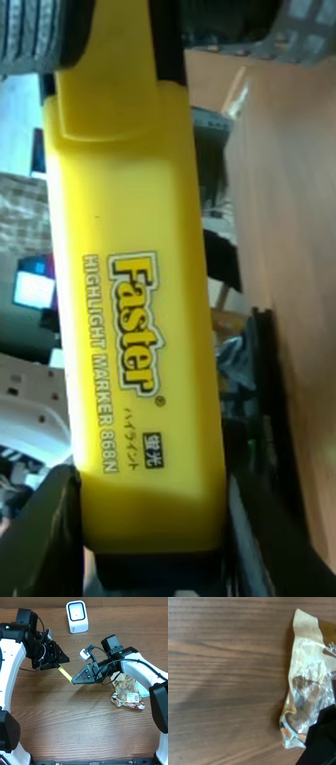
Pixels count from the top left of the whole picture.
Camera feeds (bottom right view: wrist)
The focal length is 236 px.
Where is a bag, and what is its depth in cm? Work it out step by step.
Pixel: (318, 663)
Edge pixels: (288, 748), (335, 624)
Span in pixels = sqrt((335 - 288)^2 + (748 - 624)^2) = 133 px
Real span ≈ 20.2 cm
Distance = focal length * real span / span in pixels = 236 * 20.2 / 133 = 35.8 cm
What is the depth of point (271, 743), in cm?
39.9
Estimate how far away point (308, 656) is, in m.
0.324
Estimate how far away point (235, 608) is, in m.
0.272
